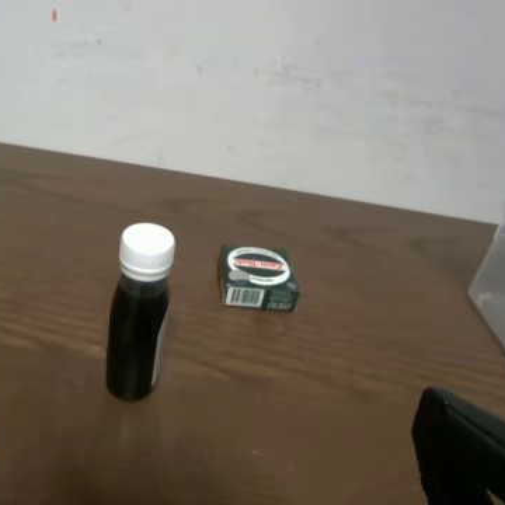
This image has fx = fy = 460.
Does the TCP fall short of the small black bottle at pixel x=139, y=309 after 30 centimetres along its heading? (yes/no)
no
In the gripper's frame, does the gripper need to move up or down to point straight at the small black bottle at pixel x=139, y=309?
down
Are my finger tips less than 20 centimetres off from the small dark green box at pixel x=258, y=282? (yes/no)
no
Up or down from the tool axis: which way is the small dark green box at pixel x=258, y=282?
down
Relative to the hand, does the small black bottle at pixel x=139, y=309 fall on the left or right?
left
